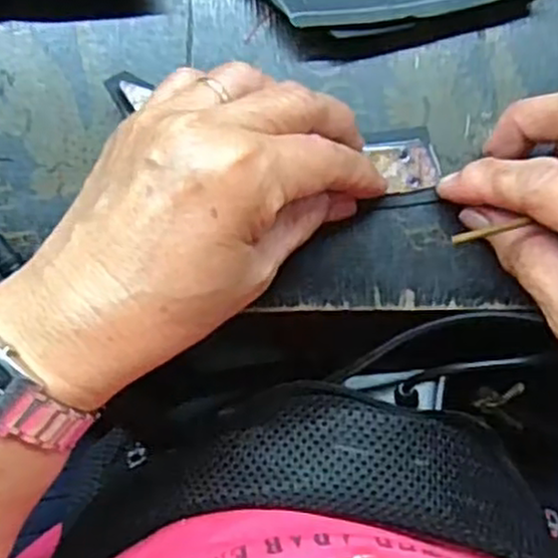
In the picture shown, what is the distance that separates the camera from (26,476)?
245 mm

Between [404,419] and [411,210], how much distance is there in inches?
3.46

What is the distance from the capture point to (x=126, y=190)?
0.23m

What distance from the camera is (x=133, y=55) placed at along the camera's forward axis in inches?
12.08

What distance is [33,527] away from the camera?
373 millimetres

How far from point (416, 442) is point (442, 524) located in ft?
0.11

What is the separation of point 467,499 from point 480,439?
0.098 feet

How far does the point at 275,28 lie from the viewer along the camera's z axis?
308mm

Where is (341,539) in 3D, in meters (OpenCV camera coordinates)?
(0.022, 0.095, 0.280)

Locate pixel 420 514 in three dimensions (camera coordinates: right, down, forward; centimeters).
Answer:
(5.6, 9.5, 31.0)

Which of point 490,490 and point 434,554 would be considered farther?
point 490,490

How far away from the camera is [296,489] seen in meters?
0.31

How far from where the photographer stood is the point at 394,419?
32.0cm

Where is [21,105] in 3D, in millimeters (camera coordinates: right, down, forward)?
(-110, -74, 306)

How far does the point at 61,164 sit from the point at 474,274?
0.18 metres

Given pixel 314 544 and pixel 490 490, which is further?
pixel 490 490

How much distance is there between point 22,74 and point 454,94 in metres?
0.18

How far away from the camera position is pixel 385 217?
30.7 centimetres

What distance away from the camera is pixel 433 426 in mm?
325

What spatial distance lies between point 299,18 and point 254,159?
0.09 metres
